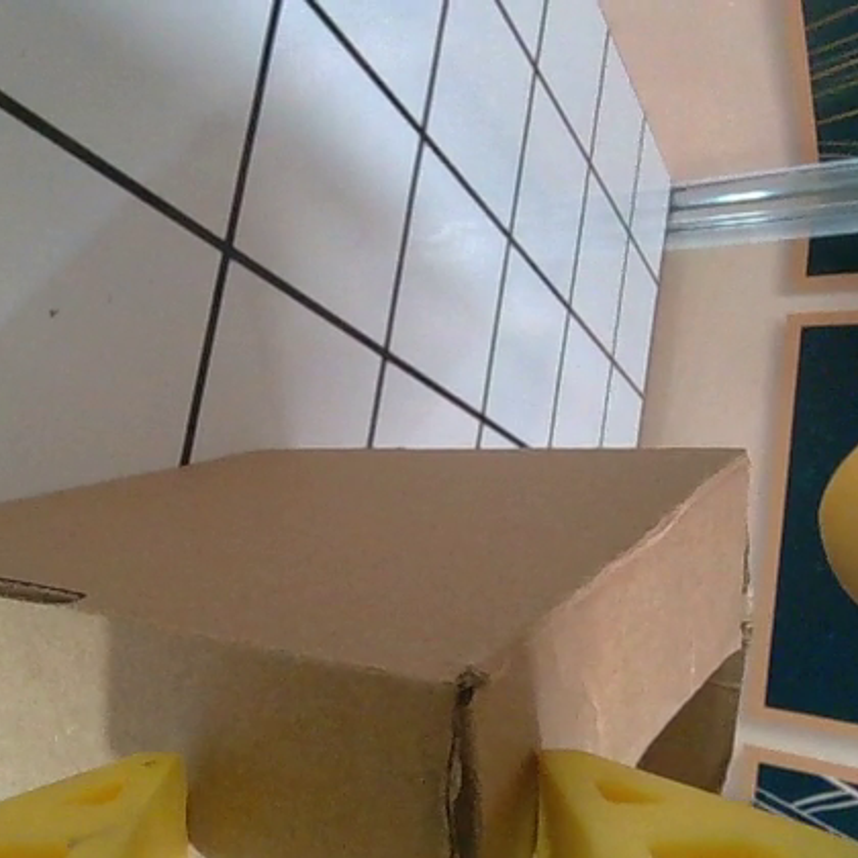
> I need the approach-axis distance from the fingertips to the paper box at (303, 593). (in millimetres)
About 25mm
